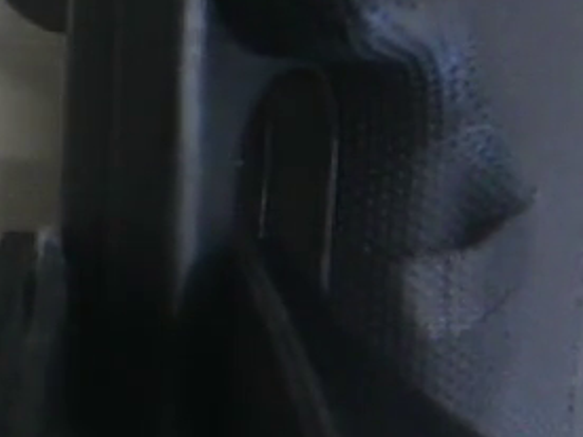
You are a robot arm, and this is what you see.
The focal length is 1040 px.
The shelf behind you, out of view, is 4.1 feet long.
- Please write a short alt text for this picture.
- Dim close-up of dark shapes beside a bumpy, mesh-like grey material.
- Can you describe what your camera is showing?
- It's a dim, blurry close-up of dark shapes, with a narrow dark form with a rounded top in the middle, a textured, mesh-like grey material beside it and a plain grey surface on the right.
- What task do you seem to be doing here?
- The view is too dark and close to tell what the task is.
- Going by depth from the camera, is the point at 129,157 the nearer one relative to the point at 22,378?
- No.
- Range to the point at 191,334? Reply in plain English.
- Looks like 9.3 centimetres.
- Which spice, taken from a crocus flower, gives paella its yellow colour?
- Saffron
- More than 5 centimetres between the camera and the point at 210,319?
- Yes.
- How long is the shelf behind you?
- 4.1 feet
